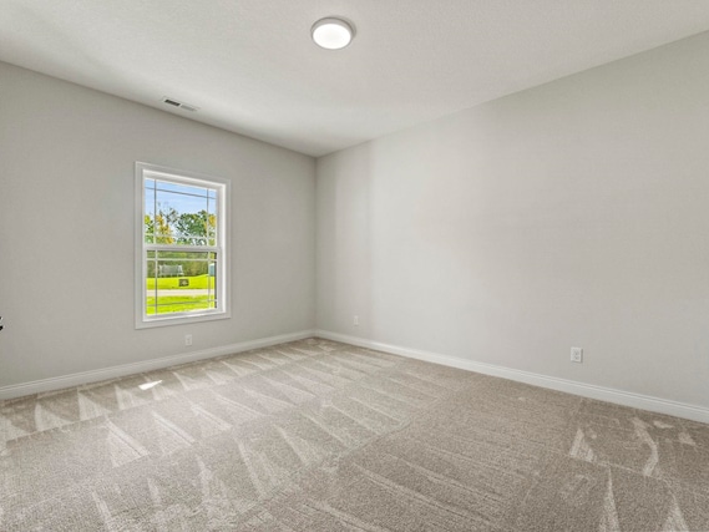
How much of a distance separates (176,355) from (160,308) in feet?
1.80

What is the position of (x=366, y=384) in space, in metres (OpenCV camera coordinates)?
(0.11, 1.11, 3.31)

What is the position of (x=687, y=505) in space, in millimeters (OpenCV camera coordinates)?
(1576, 1136, 1697)

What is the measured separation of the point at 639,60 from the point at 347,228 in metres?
3.39

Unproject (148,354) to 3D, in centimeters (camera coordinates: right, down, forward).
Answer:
(-215, 92, 367)

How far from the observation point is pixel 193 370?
367cm

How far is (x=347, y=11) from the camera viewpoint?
2.31 metres

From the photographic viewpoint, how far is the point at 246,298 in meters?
4.54

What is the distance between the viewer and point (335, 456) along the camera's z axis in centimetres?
209

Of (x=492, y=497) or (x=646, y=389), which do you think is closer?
(x=492, y=497)

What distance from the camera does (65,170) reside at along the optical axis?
10.3ft

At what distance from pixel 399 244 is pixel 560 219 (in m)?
1.77

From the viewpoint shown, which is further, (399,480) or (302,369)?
(302,369)

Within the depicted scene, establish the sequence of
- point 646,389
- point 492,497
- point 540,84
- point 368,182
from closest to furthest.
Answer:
point 492,497
point 646,389
point 540,84
point 368,182

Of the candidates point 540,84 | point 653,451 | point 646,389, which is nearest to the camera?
point 653,451

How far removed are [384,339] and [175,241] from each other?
2.75 metres

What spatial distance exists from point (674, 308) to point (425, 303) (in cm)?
215

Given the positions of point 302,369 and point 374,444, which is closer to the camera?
point 374,444

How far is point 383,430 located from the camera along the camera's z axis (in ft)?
7.93

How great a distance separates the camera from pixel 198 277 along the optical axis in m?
4.17

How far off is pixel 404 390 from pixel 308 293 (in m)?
2.54

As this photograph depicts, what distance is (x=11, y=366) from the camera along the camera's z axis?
2862mm

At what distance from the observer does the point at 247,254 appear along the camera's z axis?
179 inches
